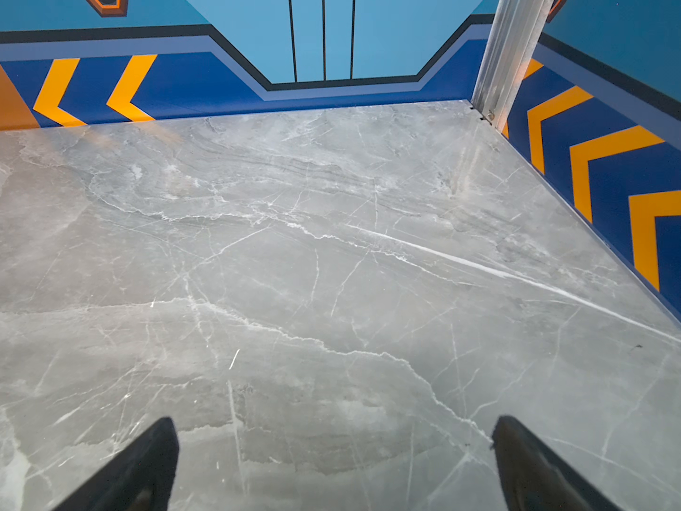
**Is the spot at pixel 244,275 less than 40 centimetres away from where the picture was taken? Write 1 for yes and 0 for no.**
1

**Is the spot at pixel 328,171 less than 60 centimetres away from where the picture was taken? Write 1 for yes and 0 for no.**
1

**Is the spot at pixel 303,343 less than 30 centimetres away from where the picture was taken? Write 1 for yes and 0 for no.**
1

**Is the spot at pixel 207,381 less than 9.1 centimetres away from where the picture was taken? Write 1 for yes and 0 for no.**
0

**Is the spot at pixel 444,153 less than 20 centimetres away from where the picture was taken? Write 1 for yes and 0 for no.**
0

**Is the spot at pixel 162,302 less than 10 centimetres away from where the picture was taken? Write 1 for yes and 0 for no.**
0

